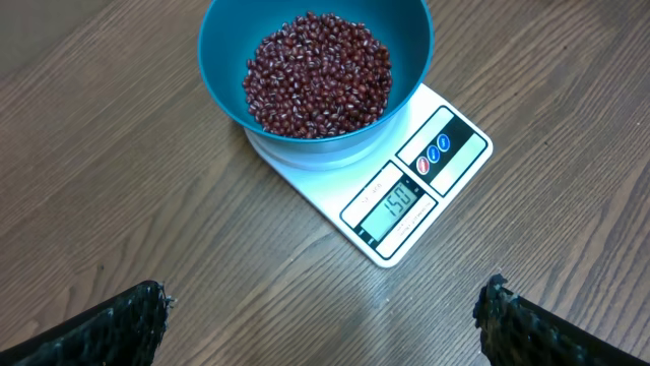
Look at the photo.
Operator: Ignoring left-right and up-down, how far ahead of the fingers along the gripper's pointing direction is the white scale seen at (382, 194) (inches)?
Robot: 7.0 inches
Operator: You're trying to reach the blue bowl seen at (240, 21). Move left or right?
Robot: left
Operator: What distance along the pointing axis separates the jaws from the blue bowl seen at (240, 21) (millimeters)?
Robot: 234 millimeters
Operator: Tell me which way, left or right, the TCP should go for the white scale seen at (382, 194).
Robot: right
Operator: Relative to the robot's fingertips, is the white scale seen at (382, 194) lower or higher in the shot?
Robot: higher
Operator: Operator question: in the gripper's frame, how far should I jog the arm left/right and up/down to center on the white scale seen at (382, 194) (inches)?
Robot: right: 1.9 inches and down: 2.3 inches
